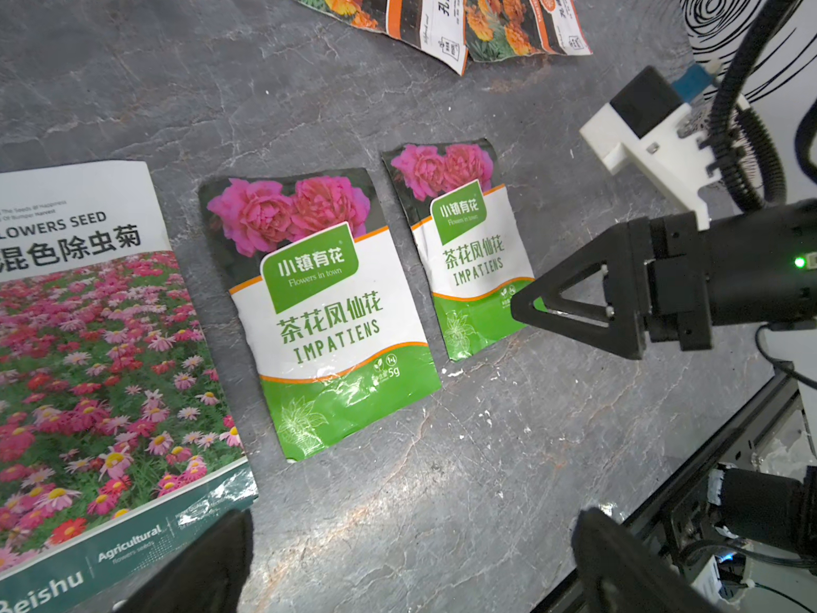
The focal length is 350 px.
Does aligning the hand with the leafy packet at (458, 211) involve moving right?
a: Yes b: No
a
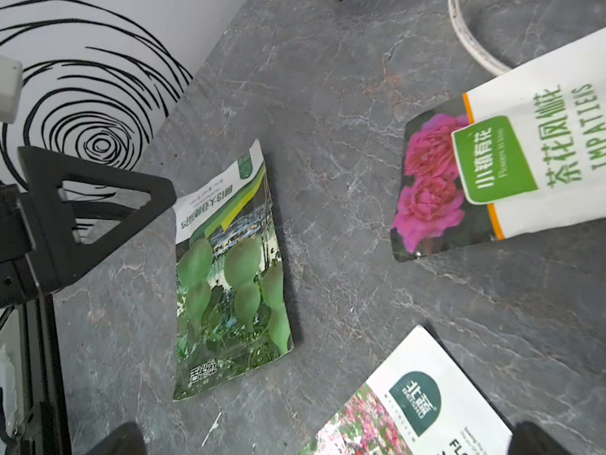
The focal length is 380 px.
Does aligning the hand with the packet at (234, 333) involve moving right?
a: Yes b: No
b
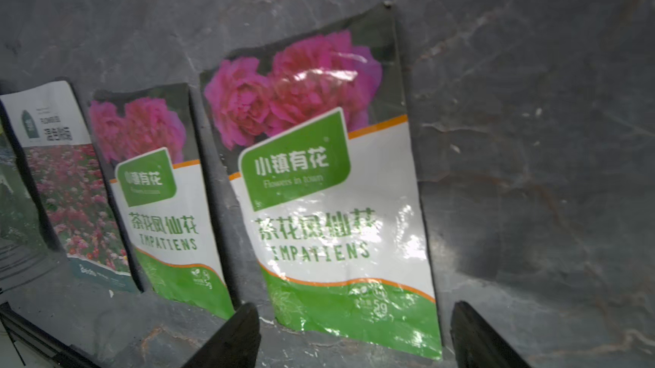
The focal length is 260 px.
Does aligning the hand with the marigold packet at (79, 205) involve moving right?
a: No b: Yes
a
